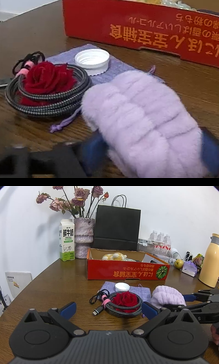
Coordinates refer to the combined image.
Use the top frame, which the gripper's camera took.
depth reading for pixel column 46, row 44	0.359 meters
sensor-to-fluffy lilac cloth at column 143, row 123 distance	0.126 meters
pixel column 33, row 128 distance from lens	0.206 meters
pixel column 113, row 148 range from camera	0.129 meters
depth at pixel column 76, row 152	0.096 meters
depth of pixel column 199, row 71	0.276 meters
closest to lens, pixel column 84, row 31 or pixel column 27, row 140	Pixel column 27, row 140
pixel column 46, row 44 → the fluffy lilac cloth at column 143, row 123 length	0.277 meters
